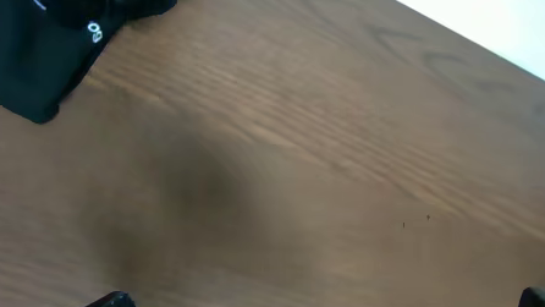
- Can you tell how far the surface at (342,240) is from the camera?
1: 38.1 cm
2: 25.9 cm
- 1
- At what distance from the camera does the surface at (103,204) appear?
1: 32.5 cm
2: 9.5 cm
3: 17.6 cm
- 1
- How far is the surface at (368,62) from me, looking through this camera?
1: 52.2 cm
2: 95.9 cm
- 1
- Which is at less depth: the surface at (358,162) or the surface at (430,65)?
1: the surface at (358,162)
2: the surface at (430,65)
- 1
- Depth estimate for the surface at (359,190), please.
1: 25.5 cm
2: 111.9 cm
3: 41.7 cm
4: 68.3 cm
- 3
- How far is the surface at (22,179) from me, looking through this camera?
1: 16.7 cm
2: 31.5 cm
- 2
